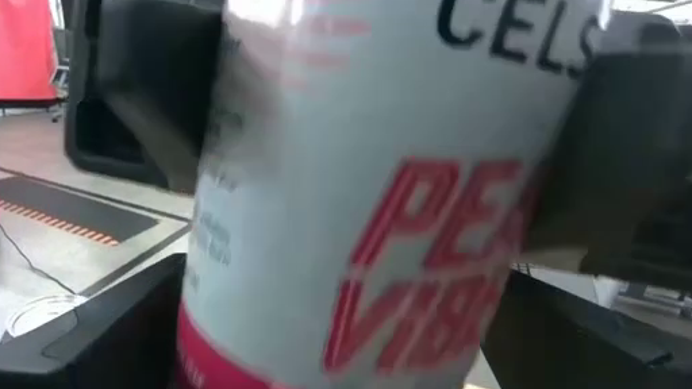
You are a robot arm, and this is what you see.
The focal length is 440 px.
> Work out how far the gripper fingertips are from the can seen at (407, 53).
Something like 6.8 cm.
